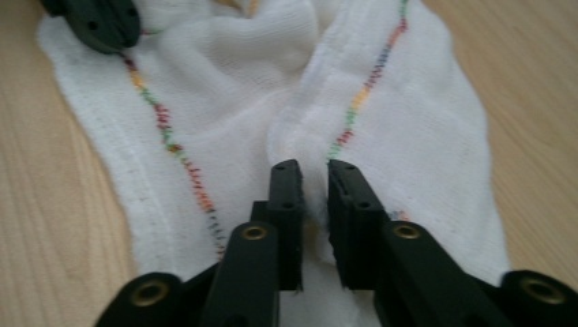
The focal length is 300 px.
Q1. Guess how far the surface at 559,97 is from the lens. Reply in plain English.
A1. 0.194 metres or so.

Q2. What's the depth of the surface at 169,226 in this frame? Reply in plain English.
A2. About 0.088 metres from the camera.

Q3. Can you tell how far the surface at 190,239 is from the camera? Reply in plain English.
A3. That's 0.087 metres.

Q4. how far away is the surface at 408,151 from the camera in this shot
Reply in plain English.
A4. The camera is 0.125 metres from the surface at 408,151.

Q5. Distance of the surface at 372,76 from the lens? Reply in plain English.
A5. Approximately 0.143 metres.

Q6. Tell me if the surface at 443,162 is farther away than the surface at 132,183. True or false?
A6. True

